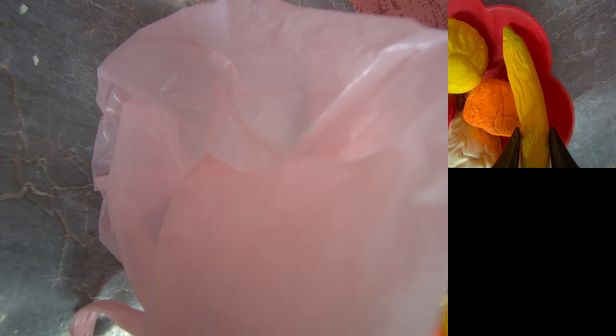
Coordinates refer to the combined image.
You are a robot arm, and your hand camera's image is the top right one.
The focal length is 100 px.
Is moving up or moving down in the wrist cam view what aims the gripper at the orange seen at [491, 107]? Head up to aim at the orange seen at [491, 107].
Which side would I find the yellow fruit seen at [448, 55] on relative to my fingers, left or right? Left!
Horizontally speaking, is the cream lumpy fruit seen at [466, 144] right of the tool tip? Write 1 for yes and 0 for no. 0
need to line the fingers up with the orange seen at [491, 107], which way, left or right? Left, that's it.
The banana seen at [525, 83]: lateral and vertical shift needed to align the TCP? Give it in cm. Roughly is fine. Slide 1 centimetre to the left and 5 centimetres up.
How far forward is the orange seen at [491, 107], measured from the fingertips along where the gripper points? Give it in cm. Roughly is fine. Looks like 1 centimetre.
The yellow fruit seen at [448, 55] — how far ahead of the fingertips along the approach axis? Give it in cm. Roughly is fine. Around 2 centimetres forward.
From the wrist camera's point of view, how high or low is the yellow fruit seen at [448, 55] relative to the gripper's aim? Give it in cm. Roughly is fine. Should be 7 centimetres up.
